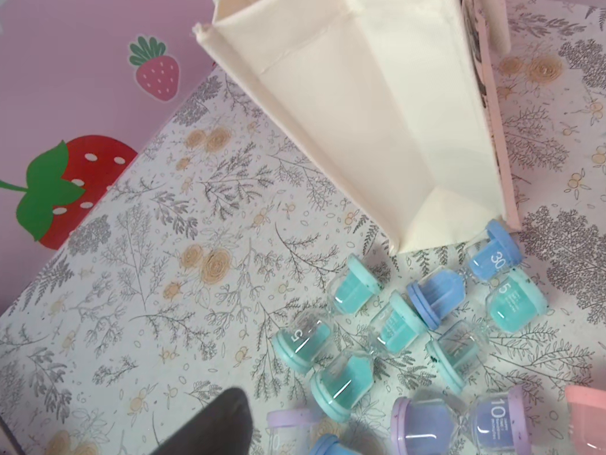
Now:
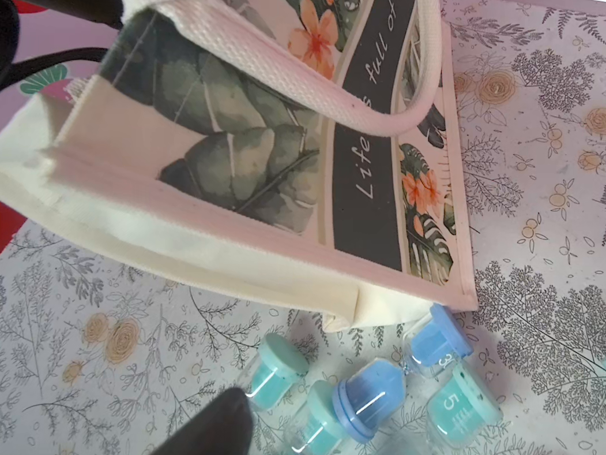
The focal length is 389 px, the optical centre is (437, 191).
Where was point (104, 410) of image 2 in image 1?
[201, 320]
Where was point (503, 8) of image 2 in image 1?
[550, 6]
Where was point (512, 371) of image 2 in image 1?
[559, 291]
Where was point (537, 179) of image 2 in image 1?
[581, 142]
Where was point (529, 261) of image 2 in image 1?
[574, 206]
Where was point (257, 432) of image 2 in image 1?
[338, 336]
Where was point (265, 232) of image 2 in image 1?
moved
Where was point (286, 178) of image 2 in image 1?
moved
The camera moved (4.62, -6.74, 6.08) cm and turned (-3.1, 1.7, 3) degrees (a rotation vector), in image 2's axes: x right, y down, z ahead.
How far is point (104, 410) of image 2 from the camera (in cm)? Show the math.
Same point in image 1: (201, 320)
Lens distortion: small, but non-square pixels can throw off triangulation
Estimated depth ≈ 35.6 cm
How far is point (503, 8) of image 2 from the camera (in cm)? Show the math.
Same point in image 1: (550, 6)
Lens distortion: small, but non-square pixels can throw off triangulation
Estimated depth ≈ 43.7 cm
